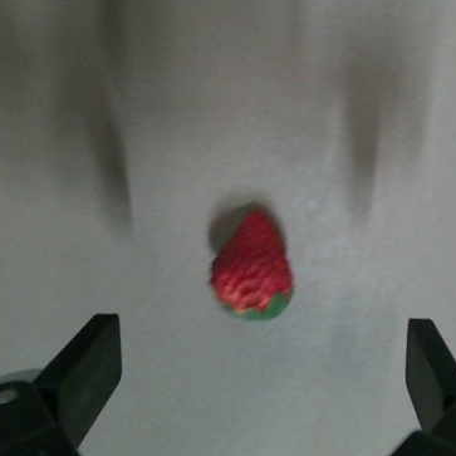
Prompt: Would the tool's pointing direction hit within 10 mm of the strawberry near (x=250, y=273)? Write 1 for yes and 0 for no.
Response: 0

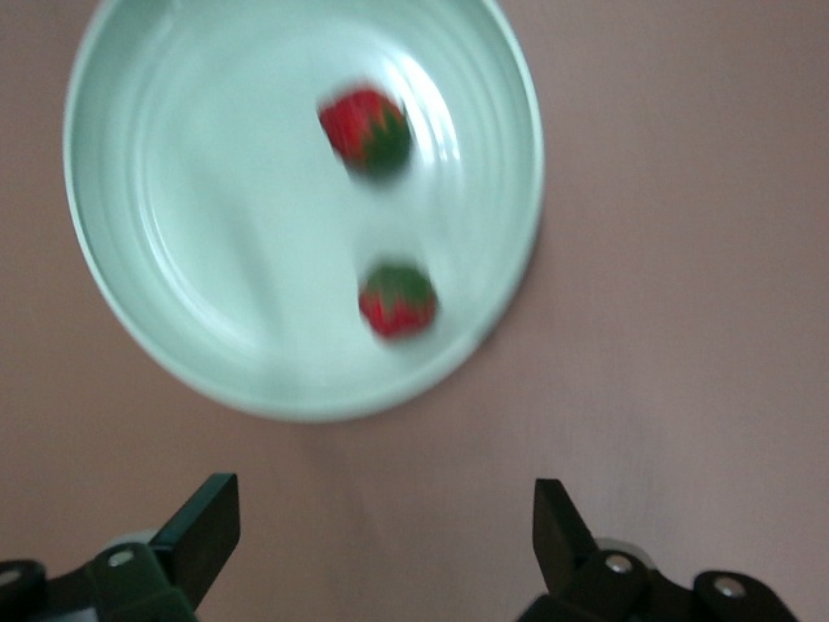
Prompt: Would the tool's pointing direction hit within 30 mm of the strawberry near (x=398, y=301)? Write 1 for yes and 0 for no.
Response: 0

